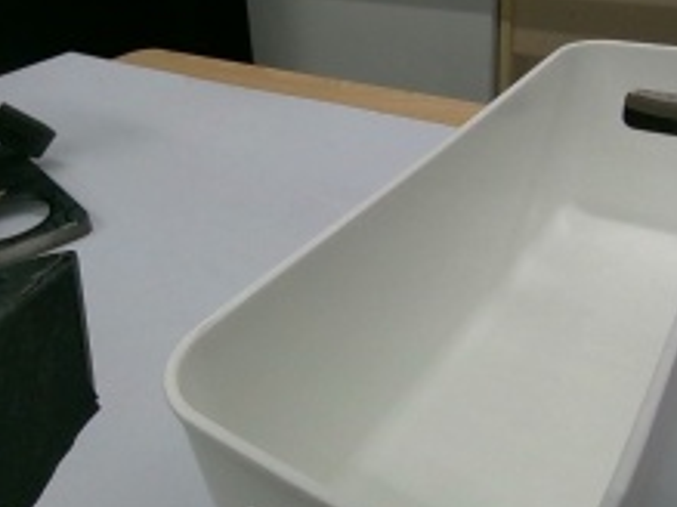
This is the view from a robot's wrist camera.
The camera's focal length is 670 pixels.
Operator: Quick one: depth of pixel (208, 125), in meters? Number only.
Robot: 0.520
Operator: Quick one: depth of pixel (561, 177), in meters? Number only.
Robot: 0.347
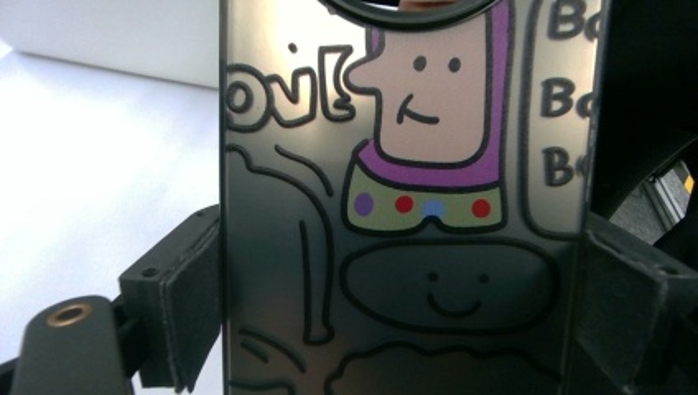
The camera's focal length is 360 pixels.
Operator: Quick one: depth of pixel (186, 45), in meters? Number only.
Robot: 0.265
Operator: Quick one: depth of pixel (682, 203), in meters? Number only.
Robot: 1.073
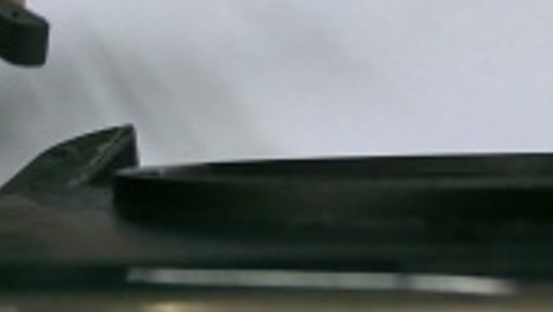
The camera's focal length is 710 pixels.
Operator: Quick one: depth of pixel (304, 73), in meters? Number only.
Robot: 0.419
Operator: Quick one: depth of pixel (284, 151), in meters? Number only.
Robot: 0.374
